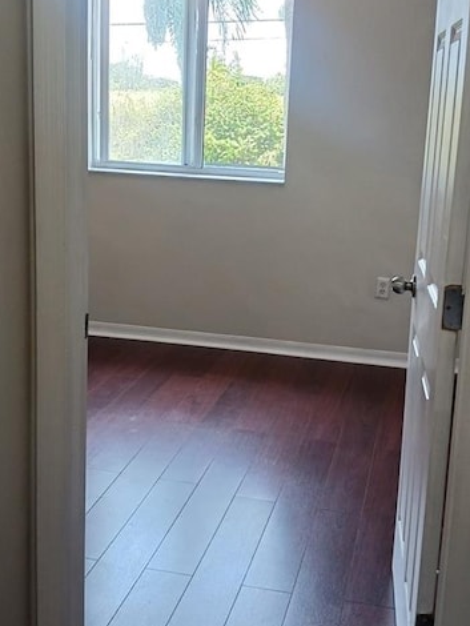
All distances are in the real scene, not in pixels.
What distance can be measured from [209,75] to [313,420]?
1.93 metres

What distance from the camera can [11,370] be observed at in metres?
1.70

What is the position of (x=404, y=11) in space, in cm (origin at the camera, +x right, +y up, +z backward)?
(81, 145, -409)

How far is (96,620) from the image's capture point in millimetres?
2309

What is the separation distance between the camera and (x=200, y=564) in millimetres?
2601

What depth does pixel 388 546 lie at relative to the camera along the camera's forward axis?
9.00 feet

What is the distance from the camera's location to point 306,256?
445cm

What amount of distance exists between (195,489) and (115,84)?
8.17 feet

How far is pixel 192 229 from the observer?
180 inches

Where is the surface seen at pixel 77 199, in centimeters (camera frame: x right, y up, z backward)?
(-32, 23, -175)

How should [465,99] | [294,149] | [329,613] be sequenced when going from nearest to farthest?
[465,99]
[329,613]
[294,149]

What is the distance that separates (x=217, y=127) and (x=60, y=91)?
2.97m

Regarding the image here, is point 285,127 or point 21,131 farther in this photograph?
point 285,127

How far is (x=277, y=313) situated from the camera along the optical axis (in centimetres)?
455

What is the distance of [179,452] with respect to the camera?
338 cm

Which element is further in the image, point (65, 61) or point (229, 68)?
point (229, 68)

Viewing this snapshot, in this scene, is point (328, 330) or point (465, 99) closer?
point (465, 99)

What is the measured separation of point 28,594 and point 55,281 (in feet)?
2.30

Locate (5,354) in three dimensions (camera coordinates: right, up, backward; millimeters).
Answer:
(-448, -81, -1672)

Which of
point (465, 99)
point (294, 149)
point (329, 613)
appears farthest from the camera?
point (294, 149)

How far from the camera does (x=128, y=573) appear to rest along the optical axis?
99.6 inches

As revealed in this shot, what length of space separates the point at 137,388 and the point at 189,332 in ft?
2.37

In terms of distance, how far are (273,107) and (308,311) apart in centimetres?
108
